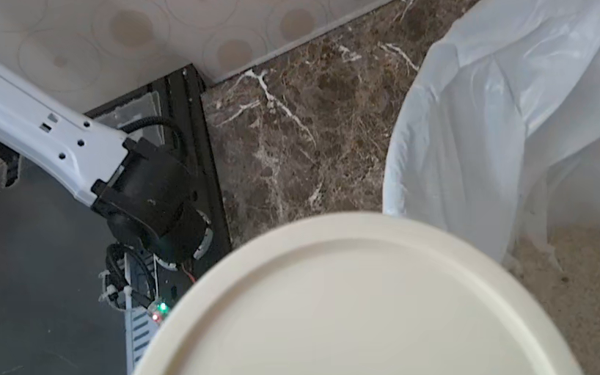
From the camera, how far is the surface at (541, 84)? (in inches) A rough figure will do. Roughly 10 in.
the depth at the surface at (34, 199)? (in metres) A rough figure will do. Roughly 0.74 m.
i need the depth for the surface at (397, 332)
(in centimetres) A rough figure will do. Roughly 9 cm.
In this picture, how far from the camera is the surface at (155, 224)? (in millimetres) Roughly 495 mm.
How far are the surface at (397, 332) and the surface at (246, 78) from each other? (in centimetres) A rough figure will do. Roughly 69 cm.
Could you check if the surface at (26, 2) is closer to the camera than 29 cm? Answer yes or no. No.
